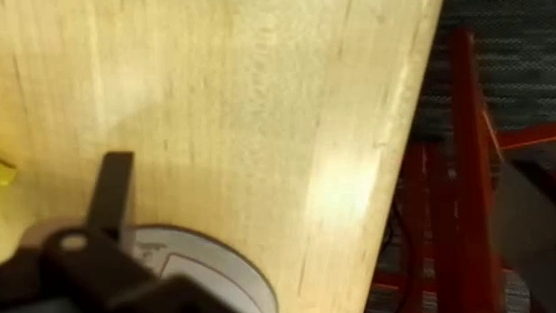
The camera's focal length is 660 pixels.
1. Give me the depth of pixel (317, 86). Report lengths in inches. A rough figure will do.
Around 7 inches.
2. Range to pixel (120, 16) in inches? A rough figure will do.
7 inches.
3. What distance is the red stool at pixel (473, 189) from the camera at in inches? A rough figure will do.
It's about 38 inches away.
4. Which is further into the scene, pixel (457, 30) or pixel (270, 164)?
That would be pixel (457, 30).
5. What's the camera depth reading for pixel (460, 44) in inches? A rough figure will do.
Roughly 49 inches from the viewpoint.
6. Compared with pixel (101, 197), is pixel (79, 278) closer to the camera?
Yes.
